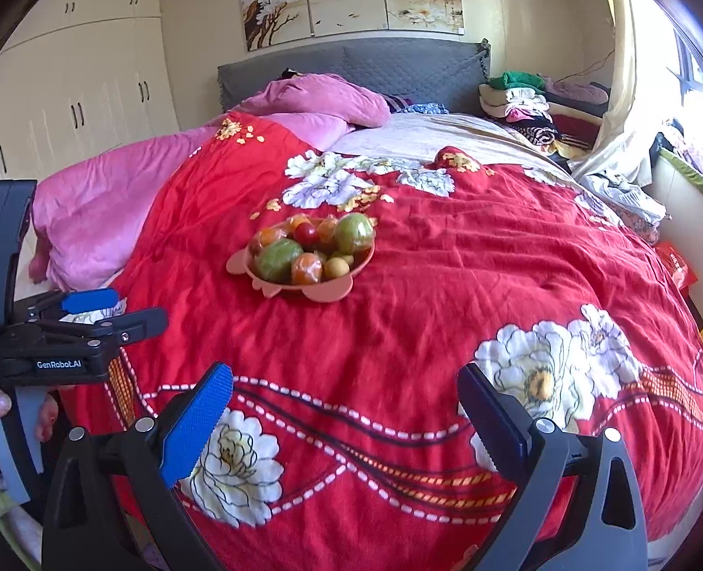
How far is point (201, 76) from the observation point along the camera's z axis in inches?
69.77

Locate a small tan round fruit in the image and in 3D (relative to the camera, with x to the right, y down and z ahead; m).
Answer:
[336,267], at (-0.014, -0.017, 0.272)

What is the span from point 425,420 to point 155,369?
232 mm

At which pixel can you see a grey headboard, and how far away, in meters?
(348, 70), 1.604 meters

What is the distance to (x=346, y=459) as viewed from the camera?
153mm

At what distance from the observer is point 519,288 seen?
237 millimetres

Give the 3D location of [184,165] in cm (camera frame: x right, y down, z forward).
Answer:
(-31.1, -22.6, 42.3)

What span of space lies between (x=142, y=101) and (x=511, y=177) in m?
2.844

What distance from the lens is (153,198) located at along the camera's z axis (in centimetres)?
38.1

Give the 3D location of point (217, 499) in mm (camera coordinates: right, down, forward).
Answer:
(-89, 144, 132)

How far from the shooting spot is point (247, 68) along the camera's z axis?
5.349 ft

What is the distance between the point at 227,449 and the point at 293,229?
0.245m

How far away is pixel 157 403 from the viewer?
0.587 ft

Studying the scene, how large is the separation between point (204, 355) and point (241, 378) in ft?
0.162

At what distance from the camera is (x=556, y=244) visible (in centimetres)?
26.5

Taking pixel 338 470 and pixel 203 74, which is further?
pixel 203 74

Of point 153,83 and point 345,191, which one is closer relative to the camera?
point 345,191

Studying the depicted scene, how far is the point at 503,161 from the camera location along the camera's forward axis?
0.642 meters
